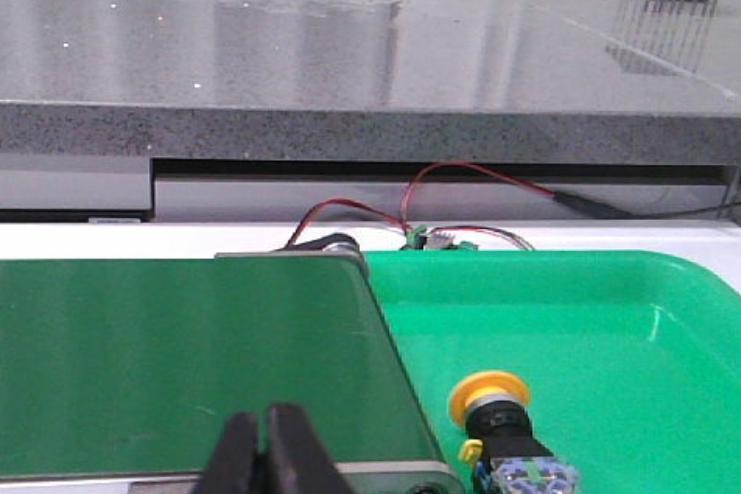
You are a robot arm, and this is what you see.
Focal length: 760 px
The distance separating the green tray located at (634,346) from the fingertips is four hundred millimetres.
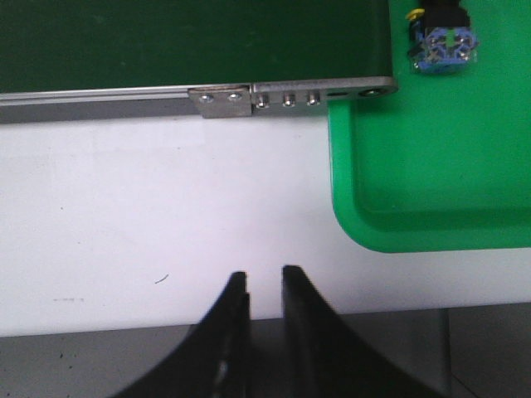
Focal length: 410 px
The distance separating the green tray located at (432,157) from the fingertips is two hundred twelve millimetres.
